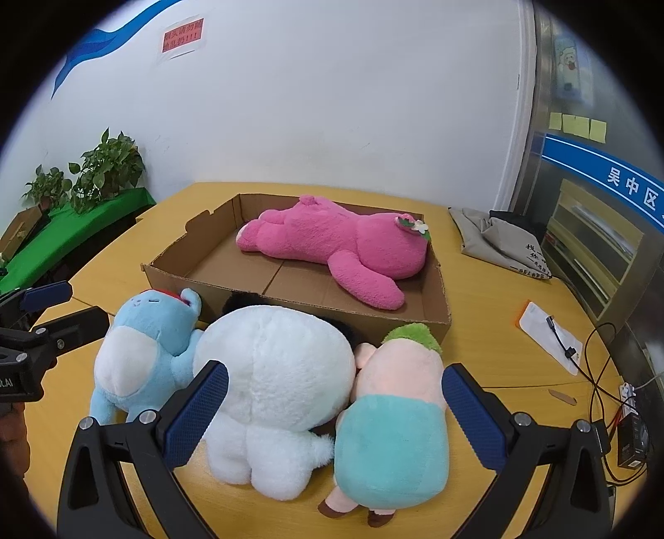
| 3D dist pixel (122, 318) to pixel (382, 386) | 0.294m. |
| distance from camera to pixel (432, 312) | 0.365m. |
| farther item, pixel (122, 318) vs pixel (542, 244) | Pixel (542, 244). |
